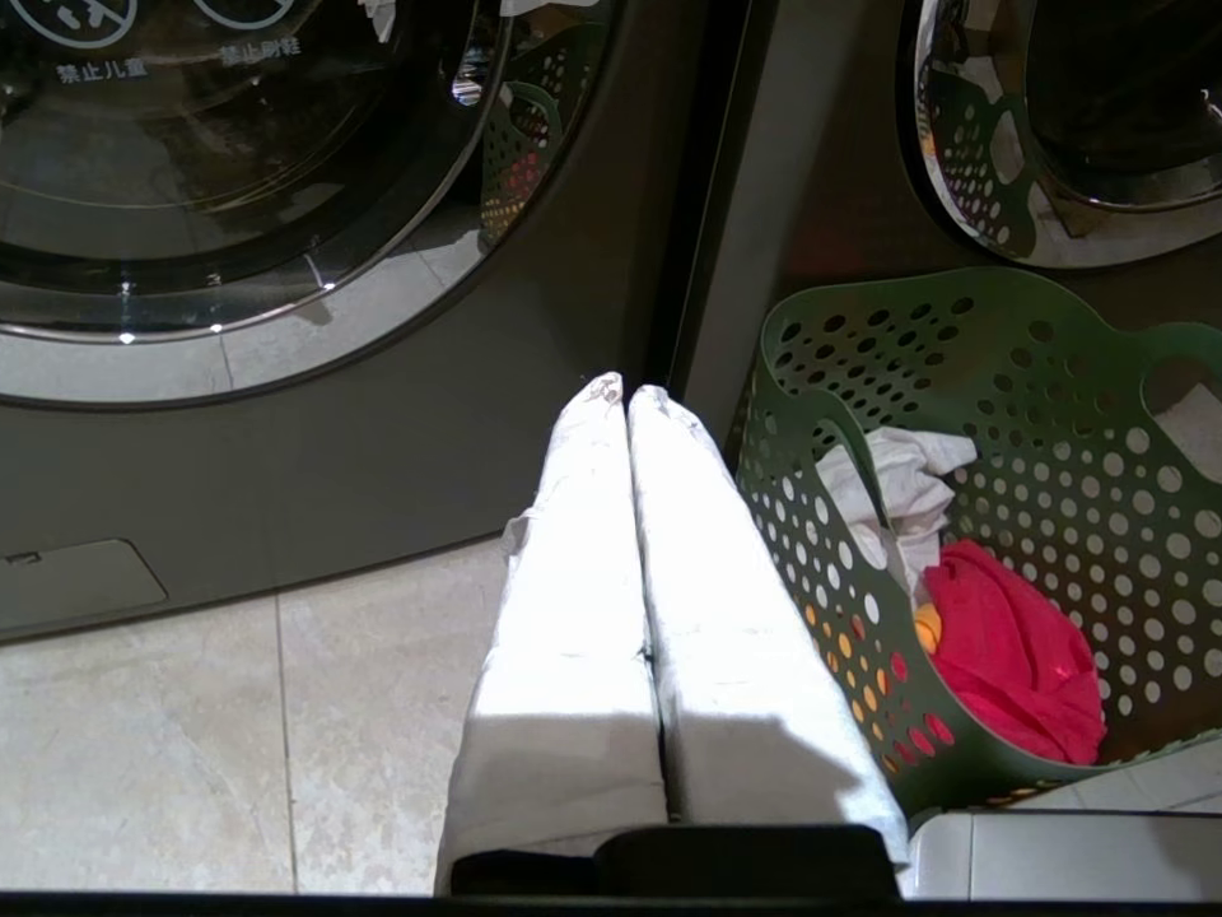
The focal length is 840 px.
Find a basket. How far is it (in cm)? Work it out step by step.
Location: (1007, 371)
Edges: (962, 269), (1110, 769)
Apparent span = √((1110 - 962)² + (769 - 269)²) = 521 px
True span ≈ 39.6 cm
Distance = focal length × true span / apparent span = 840 × 39.6 / 521 = 63.8 cm
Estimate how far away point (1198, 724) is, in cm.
55.4
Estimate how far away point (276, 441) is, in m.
0.626
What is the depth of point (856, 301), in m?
0.644
